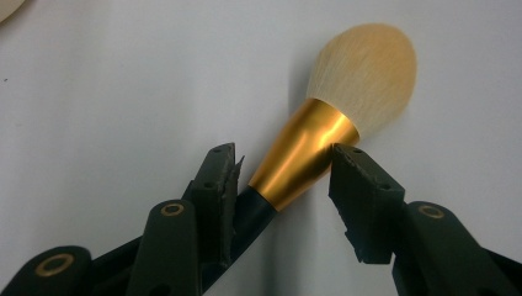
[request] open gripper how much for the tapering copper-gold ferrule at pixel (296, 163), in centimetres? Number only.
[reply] 2.1
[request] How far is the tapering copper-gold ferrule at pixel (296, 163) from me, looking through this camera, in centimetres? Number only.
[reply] 9.3
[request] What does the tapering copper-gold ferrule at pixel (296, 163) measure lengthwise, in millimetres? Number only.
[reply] 40
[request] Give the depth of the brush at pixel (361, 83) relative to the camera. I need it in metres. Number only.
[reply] 0.095
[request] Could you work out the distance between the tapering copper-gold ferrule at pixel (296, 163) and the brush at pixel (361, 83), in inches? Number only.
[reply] 1.4
